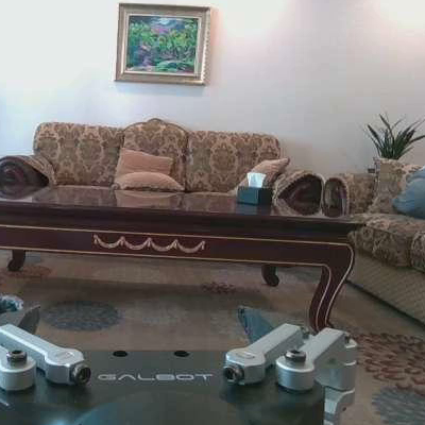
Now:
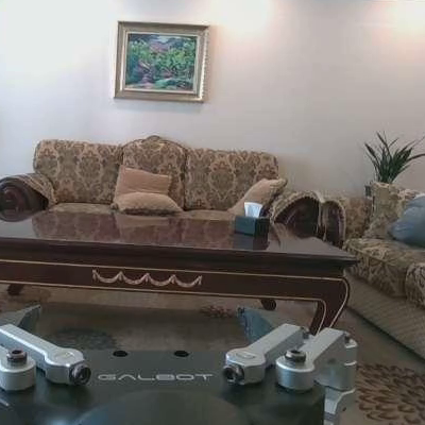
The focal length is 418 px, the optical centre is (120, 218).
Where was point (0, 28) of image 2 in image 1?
[0, 10]
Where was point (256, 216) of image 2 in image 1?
[259, 186]
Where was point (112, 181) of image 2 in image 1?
[112, 163]
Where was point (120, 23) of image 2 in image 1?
[121, 5]
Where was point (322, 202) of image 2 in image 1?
[325, 180]
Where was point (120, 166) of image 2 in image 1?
[121, 148]
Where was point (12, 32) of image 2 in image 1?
[12, 14]
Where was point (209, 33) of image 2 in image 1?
[211, 15]
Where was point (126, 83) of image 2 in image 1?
[127, 66]
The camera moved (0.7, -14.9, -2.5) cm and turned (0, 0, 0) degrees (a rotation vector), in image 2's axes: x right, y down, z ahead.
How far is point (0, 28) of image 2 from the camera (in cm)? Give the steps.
Same point in image 1: (0, 10)
Lens distortion: small
Without the rotation = (0, 10) rotated by (0, 0, 0) degrees = (0, 10)
Disparity in y = 10 − 28 = -18 px
Pixels from centre = 10 − 218 = -208 px
Depth = (focal length × move down − pixels from centre × move ahead) / disparity = (418 × (-14.9) − (-208) × (-2.5)) / (-18) = (-6228.2 − 520) / (-18) = -6748.2 / (-18) = 374.9 cm
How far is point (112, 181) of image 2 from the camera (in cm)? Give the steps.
Same point in image 1: (112, 163)
Lens distortion: small
Without the rotation = (112, 163) rotated by (0, 0, 0) degrees = (112, 163)
Disparity in y = 163 − 181 = -18 px
Pixels from centre = 163 − 218 = -55 px
Depth = (focal length × move down − pixels from centre × move ahead) / disparity = (418 × (-14.9) − (-55) × (-2.5)) / (-18) = (-6228.2 − 137.5) / (-18) = -6365.7 / (-18) = 353.6 cm
